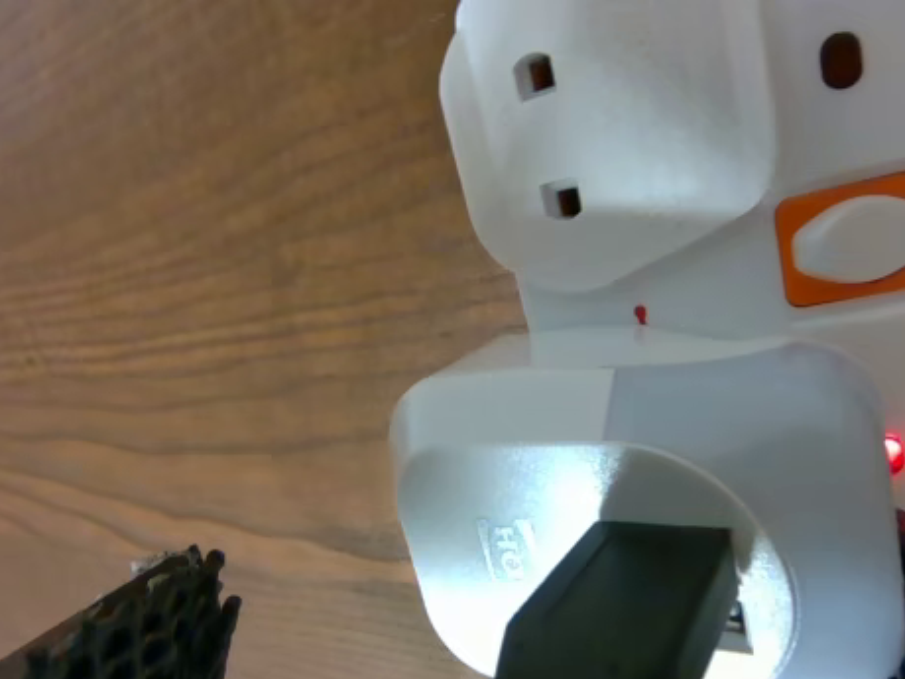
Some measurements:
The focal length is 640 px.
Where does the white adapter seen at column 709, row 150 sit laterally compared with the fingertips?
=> right: 25mm
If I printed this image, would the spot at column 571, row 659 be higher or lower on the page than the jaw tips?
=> lower
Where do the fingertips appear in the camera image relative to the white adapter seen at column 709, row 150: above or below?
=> below
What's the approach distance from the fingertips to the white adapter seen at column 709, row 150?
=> 16mm
